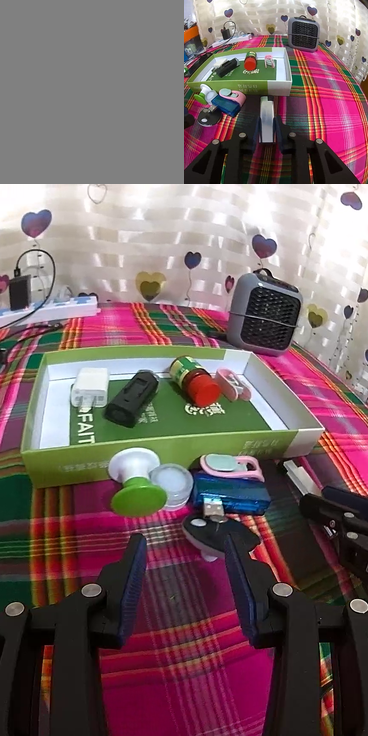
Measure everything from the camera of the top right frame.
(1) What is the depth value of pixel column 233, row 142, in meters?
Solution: Approximately 0.062 m.
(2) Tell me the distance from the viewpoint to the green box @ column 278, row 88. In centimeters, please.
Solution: The green box @ column 278, row 88 sits about 14.2 cm away.
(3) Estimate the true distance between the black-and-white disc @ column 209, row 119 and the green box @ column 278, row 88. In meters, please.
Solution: approx 0.120 m
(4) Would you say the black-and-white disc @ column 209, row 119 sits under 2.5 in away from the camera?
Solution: no
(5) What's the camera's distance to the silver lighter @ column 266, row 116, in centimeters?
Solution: It's roughly 12.2 cm from the lens.
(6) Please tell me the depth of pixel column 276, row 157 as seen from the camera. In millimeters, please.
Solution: The camera is 90 mm from pixel column 276, row 157.
